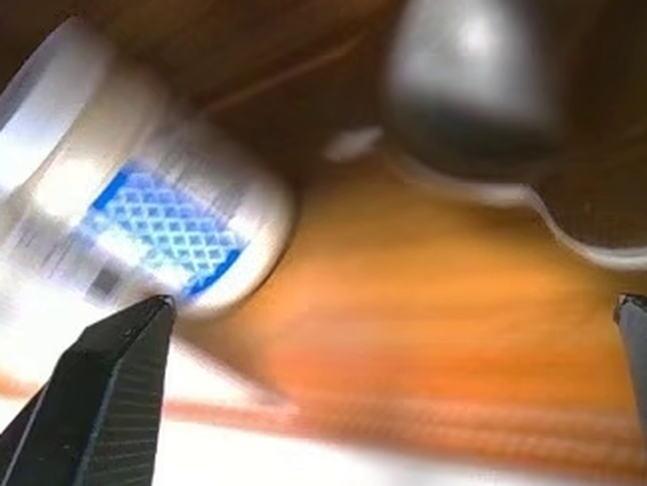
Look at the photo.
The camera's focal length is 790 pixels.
Taking depth into account, the spot at pixel [138, 120] and the white bottle @ [132, 210] are 3 centimetres apart.
The spot at pixel [138, 120] sits 28 centimetres from the camera.
The white bottle @ [132, 210] sits 28 centimetres from the camera.
The spot at pixel [134, 102] sits 28 centimetres from the camera.
The depth of the spot at pixel [347, 403] is 22 centimetres.
